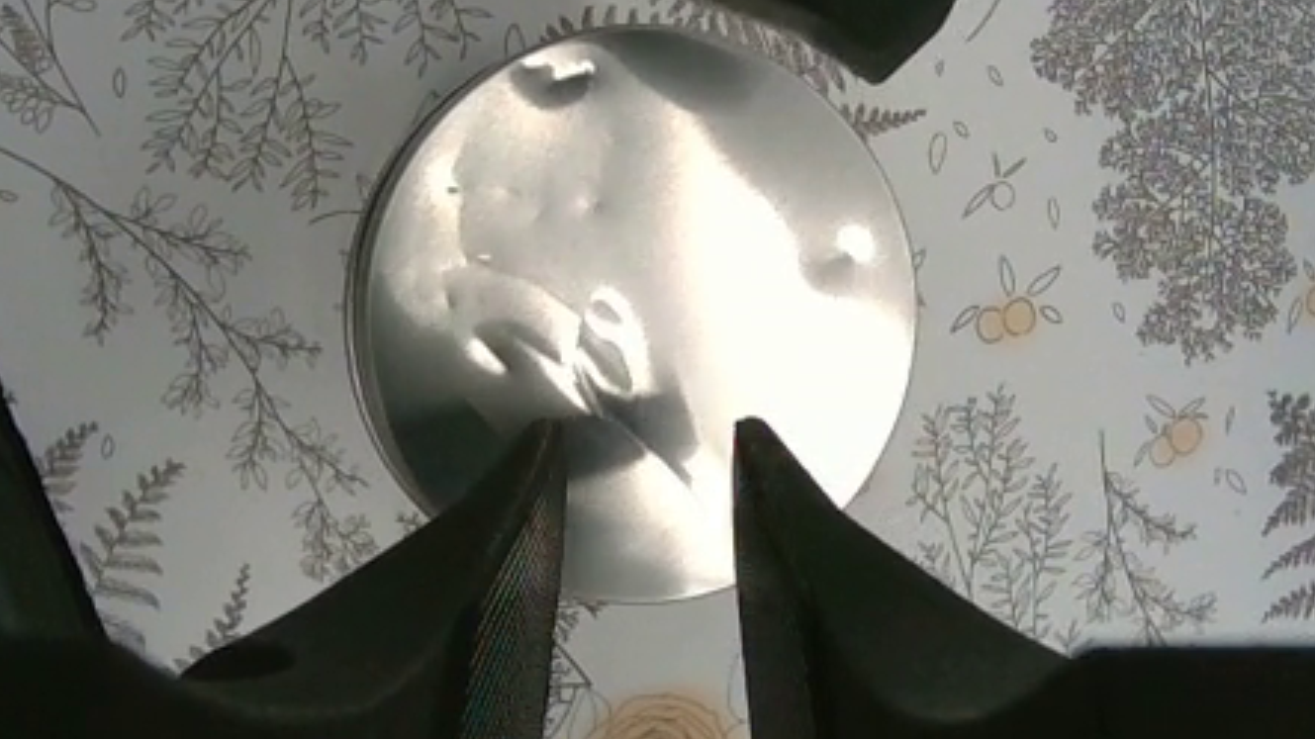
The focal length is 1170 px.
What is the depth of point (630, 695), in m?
0.290
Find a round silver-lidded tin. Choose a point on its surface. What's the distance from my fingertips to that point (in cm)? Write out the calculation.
Where the fingertips would meet: at (646, 442), depth ≈ 14.9 cm
Round silver-lidded tin: at (639, 241), depth ≈ 16.7 cm
Forward = object depth − fingertip depth = 16.7 − 14.9 = 1.8 cm
Right of the fingertips ≈ -0.1 cm
Down from the fingertips ≈ -2.6 cm
Distance = √(forward² + right² + down²) = √(1.8² + (-0.1)² + (-2.6)²) = 3.2 cm
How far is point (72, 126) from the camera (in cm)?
24.6
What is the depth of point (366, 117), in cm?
25.8
